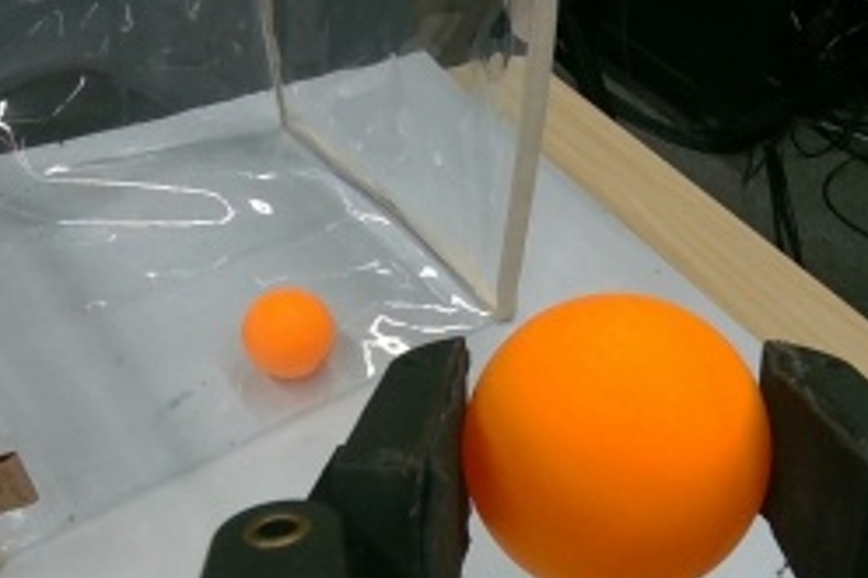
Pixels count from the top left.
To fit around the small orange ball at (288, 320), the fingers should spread 3.9 cm.
